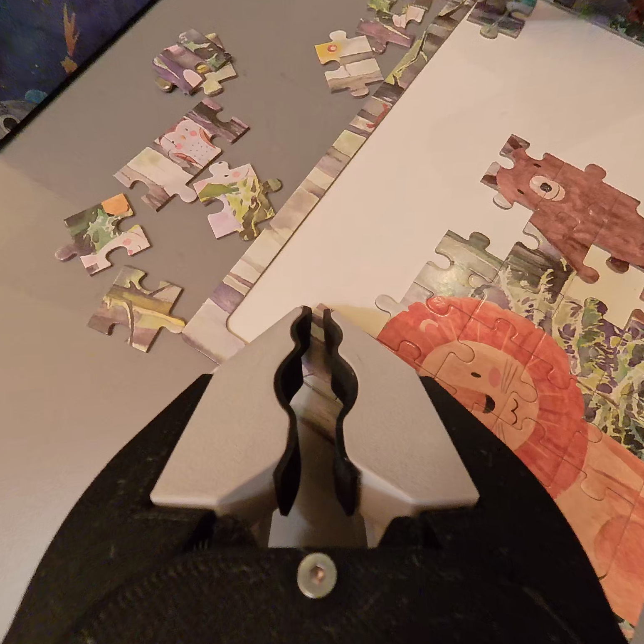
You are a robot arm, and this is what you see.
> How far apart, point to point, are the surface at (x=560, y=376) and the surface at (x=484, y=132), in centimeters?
approx 13 cm
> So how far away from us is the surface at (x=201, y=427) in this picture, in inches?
Estimated at 3 in.
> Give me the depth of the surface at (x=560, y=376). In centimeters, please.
15 cm, roughly.
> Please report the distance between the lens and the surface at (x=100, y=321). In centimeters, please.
16 cm, roughly.
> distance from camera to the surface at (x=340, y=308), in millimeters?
Close to 159 mm.
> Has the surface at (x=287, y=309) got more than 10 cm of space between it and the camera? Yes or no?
yes
